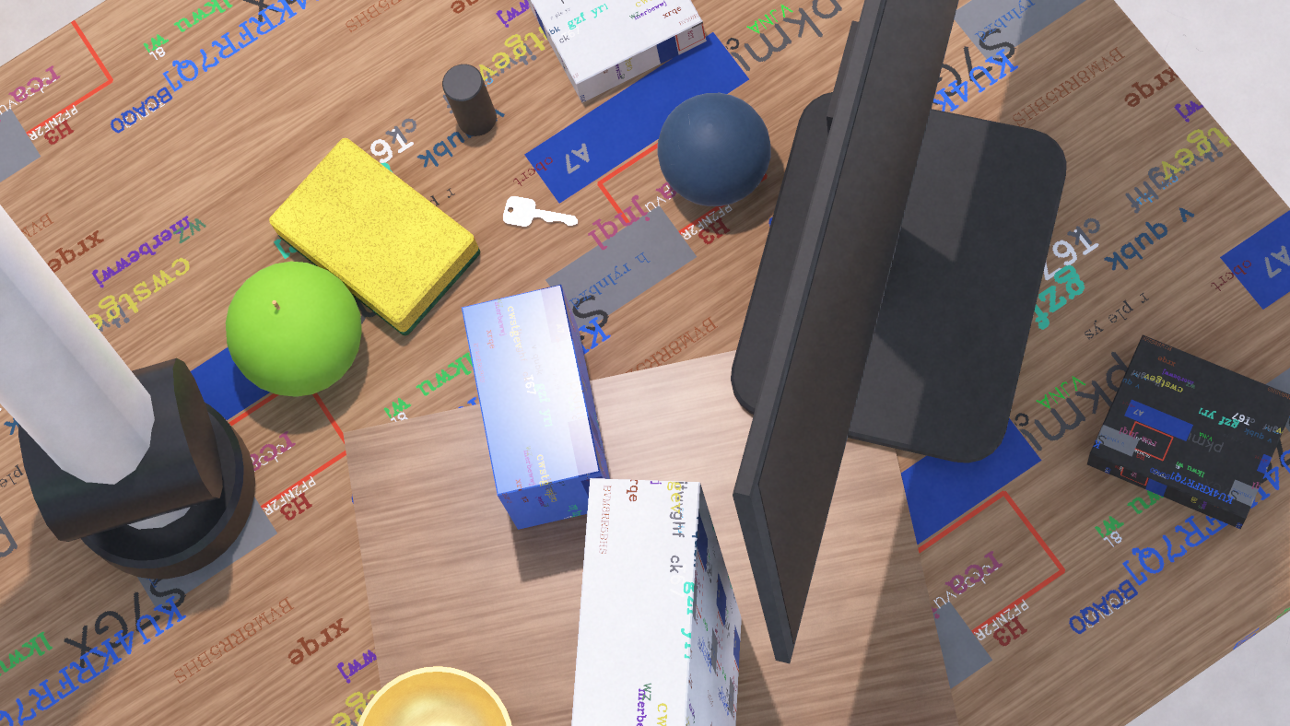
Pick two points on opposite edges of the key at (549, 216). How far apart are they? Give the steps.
Actual size ≈ 4.7 cm
Endpoints: (505, 209), (578, 221)
Size in the image = √((578 − 505)² + (221 − 209)²) = 74 px
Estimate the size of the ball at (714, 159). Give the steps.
Actual size ≈ 6.8 cm
Endpoints: (714, 93), (714, 205)
Size in the image = 205 − 93 = 112 px
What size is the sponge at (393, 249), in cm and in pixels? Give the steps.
Actual size ≈ 11.7 cm
Endpoints: (305, 179), (446, 291)
Size in the image = √((446 − 305)² + (291 − 179)²) = 180 px
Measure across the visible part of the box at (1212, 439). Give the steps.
Actual size ≈ 9.6 cm
Endpoints: (1114, 398), (1268, 463)
Size in the image = √((1268 − 1114)² + (463 − 398)²) = 167 px
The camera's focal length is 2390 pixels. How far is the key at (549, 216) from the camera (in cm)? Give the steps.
Distance = focal length × actual size / size in the image = 2390 × 4.7 / 74 = 151.8 cm
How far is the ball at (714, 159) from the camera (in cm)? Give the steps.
Distance = focal length × actual size / size in the image = 2390 × 6.8 / 112 = 145.1 cm
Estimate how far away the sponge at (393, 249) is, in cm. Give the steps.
Distance = focal length × actual size / size in the image = 2390 × 11.7 / 180 = 155.3 cm
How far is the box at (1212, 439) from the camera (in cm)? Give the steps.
Distance = focal length × actual size / size in the image = 2390 × 9.6 / 167 = 137.4 cm
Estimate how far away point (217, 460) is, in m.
1.426
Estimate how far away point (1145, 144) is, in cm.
148.9
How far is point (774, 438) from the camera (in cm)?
100.2
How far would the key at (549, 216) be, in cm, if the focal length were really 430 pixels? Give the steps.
Distance = focal length × actual size / size in the image = 430 × 4.7 / 74 = 27.3 cm
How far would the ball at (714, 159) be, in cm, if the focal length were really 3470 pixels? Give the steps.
Distance = focal length × actual size / size in the image = 3470 × 6.8 / 112 = 210.7 cm
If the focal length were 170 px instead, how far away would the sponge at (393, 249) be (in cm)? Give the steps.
Distance = focal length × actual size / size in the image = 170 × 11.7 / 180 = 11.0 cm
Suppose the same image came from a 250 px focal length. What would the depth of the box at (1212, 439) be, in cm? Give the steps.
Distance = focal length × actual size / size in the image = 250 × 9.6 / 167 = 14.4 cm
